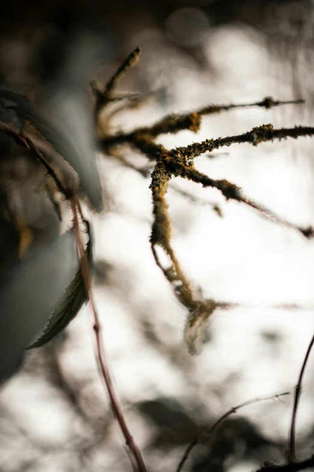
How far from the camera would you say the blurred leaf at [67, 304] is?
122 mm
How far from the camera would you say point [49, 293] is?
148 mm
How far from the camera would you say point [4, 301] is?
149 mm
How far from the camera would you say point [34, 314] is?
143 mm
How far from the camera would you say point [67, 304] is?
122 mm
